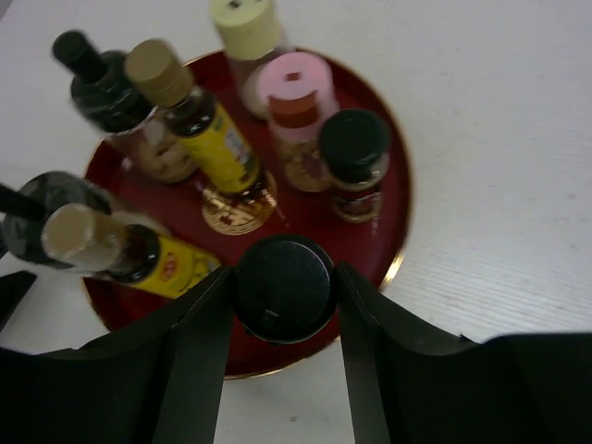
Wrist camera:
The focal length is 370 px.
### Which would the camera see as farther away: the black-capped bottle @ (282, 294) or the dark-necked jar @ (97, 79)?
the dark-necked jar

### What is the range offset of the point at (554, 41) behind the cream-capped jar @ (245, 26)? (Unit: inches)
It's 2.7 inches deeper.

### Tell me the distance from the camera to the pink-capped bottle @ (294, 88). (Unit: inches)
I'd say 8.8 inches.

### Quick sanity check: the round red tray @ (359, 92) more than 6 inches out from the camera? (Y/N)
Y.

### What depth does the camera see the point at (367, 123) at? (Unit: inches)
Around 8.3 inches.

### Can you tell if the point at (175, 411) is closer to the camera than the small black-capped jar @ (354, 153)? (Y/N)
Y.

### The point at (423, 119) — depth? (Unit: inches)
Approximately 12.7 inches.

